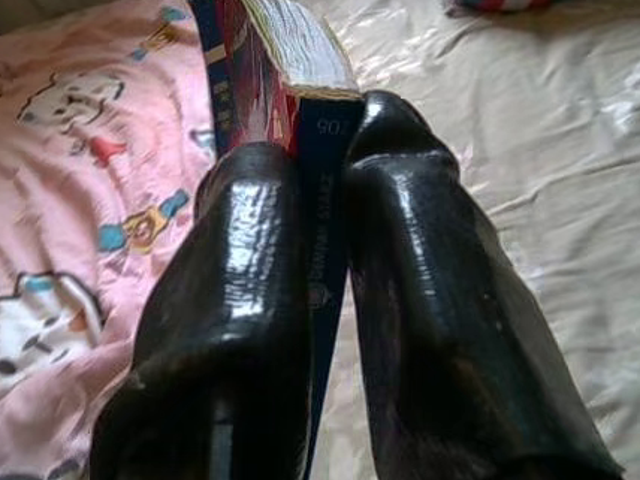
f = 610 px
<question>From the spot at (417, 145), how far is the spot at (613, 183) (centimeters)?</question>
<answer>In the real scene, the spot at (417, 145) and the spot at (613, 183) are separated by 60.2 centimeters, point to point.</answer>
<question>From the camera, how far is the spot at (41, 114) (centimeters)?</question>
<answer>From the lens, the spot at (41, 114) is about 96.0 centimeters away.</answer>
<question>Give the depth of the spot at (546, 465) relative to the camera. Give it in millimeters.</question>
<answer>From the lens, the spot at (546, 465) is about 71 millimeters away.</answer>
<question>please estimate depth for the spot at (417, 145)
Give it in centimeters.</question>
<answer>Looking through the camera, the spot at (417, 145) is about 8.3 centimeters away.</answer>
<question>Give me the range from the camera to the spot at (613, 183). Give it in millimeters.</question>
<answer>The distance between the lens and the spot at (613, 183) is 611 millimeters.</answer>
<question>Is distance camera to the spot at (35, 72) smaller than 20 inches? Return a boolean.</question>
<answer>False</answer>
